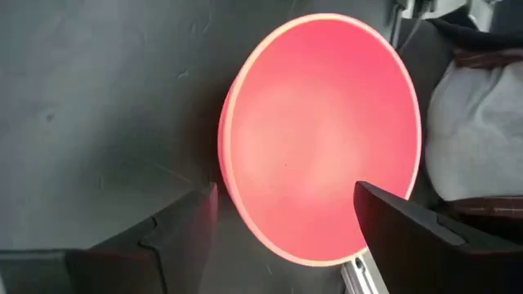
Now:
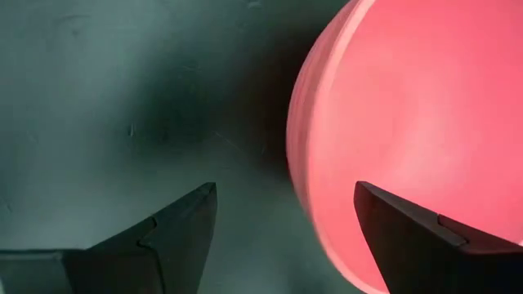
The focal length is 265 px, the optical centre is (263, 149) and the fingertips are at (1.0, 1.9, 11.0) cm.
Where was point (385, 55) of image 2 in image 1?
[282, 93]
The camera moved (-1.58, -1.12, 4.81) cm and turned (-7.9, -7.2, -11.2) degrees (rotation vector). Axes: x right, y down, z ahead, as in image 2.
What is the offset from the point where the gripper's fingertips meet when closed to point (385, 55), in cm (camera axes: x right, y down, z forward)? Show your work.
Match in image 1: (282, 93)
Lens distortion: small
Corrected for the turn = (282, 93) rotated by (7.9, 7.2, 11.2) degrees = (332, 61)
Shift in x = 332 - 385 = -53 px
Pixels from centre = 332 - 263 = 69 px
Depth = (focal length * move right - pixels from centre * move ahead) / shift = (265 * (-1.58) - 69 * 4.81) / (-53) = (-418.7 - 331.89) / (-53) = -750.59 / (-53) = 14.2 cm
Right of the camera = (x - centre x) * depth / focal length = (385 - 263) * 14.2 / 265 = 6.5 cm
Down from the camera = (y - centre y) * depth / focal length = (55 - 149) * 14.2 / 265 = -5.0 cm
Offset = (right, down, depth) - fingertips = (6.5, -5.0, 14.2) - (1.0, 1.9, 11.0) = (5.5, -6.9, 3.2) cm
Would the fingertips close on that exact spot? no
